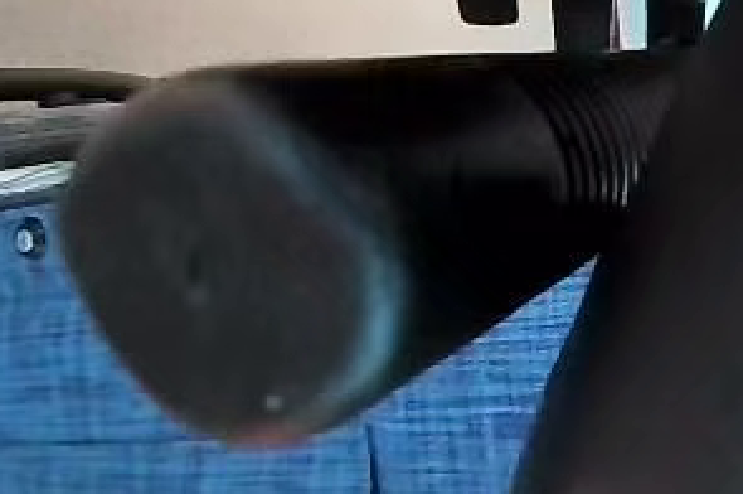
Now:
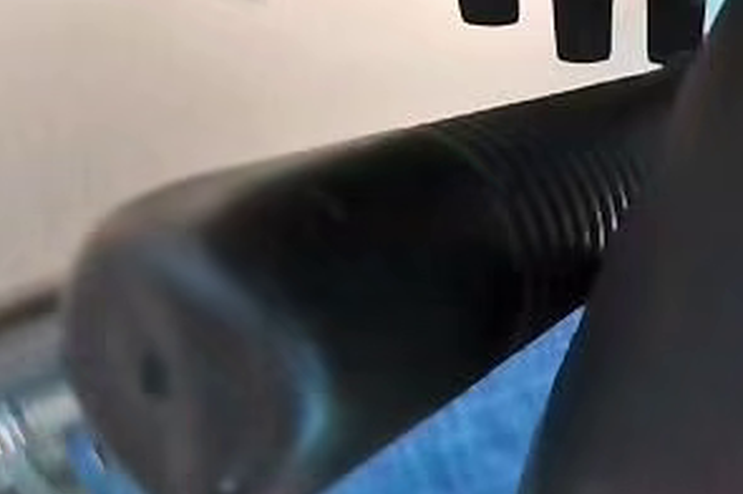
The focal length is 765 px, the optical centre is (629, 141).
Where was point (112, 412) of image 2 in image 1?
on the gripper
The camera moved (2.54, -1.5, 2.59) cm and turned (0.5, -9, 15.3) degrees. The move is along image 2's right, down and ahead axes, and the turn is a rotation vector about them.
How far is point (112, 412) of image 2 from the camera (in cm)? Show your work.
Same point in image 1: it moves with the camera, so can't triangulate
Depth ≈ 7.0 cm
